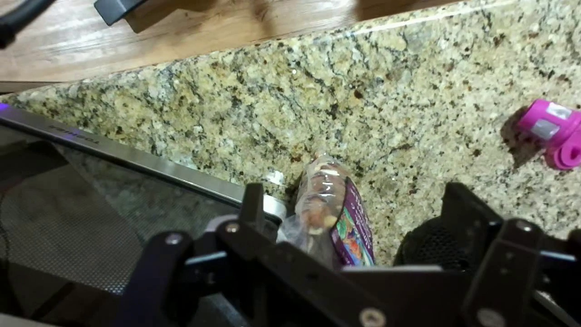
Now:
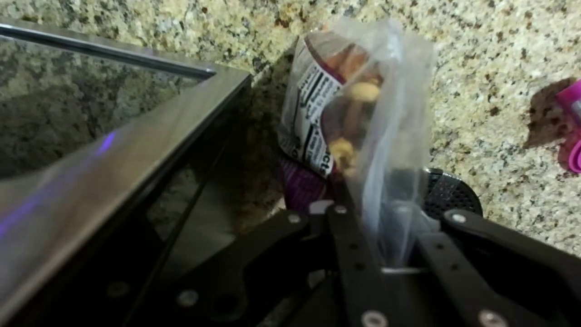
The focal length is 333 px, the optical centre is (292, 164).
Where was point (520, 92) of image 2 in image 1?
[489, 132]
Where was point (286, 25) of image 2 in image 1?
[299, 159]
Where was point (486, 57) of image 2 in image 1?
[450, 120]
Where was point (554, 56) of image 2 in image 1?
[501, 99]
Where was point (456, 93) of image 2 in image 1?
[441, 152]
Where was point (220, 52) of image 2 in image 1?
hidden
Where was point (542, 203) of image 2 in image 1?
[555, 202]
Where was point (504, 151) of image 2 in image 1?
[500, 177]
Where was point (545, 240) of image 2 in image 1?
[575, 228]
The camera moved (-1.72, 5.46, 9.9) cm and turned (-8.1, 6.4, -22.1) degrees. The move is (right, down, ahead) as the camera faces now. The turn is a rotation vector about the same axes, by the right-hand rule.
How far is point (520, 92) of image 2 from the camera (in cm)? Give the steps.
Same point in image 1: (489, 132)
Lens distortion: small
Without the rotation = (489, 132) rotated by (8.1, -6.4, 22.1) degrees = (450, 155)
Parallax in x = 450 − 520 = -70 px
Pixels from centre = 450 − 292 = 158 px
Depth = (focal length × move right − pixels from centre × move ahead) ÷ parallax = (333 × (-1.72) − 158 × 9.9) ÷ (-70) = (-572.76 − 1564.2) ÷ (-70) = -2136.96 ÷ (-70) = 30.5 cm
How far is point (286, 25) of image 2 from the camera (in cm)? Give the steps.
Same point in image 1: (299, 159)
Lens distortion: small
Without the rotation = (299, 159) rotated by (8.1, -6.4, 22.1) degrees = (273, 108)
Parallax in y = 108 − 25 = 83 px
Pixels from centre = 108 − 164 = -56 px
Depth = (focal length × move down − pixels from centre × move ahead) ÷ parallax = (333 × 5.46 − (-56) × 9.9) ÷ 83 = (1818.18 − (-554.4)) ÷ 83 = 2372.58 ÷ 83 = 28.6 cm
